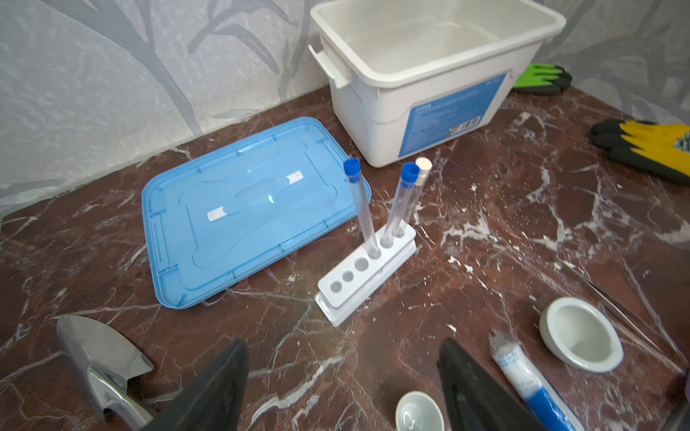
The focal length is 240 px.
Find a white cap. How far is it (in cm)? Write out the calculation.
Pixel: (422, 162)
Opposite edges: (423, 157), (424, 182)
Apparent size = √((424 − 423)² + (182 − 157)²) = 25 px
Actual size ≈ 2.3 cm
Distance from the camera = focal length × actual size / apparent size = 240 × 2.3 / 25 = 22.1 cm
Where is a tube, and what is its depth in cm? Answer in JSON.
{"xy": [350, 165], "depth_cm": 23.5}
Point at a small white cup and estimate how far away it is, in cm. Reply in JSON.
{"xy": [578, 333], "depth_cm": 28.6}
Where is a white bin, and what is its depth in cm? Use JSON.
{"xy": [379, 59], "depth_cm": 49.5}
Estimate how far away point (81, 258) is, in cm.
36.6
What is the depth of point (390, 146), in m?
0.398
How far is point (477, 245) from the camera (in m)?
0.360
